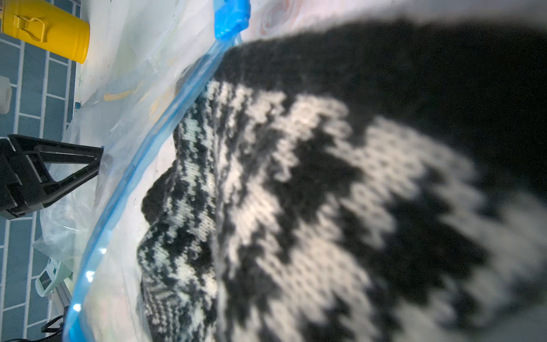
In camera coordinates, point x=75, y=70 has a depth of 21.2 inches.
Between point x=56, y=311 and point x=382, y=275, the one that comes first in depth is point x=382, y=275.
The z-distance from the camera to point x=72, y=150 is 7.7 inches.
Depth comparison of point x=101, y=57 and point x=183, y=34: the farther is point x=101, y=57.
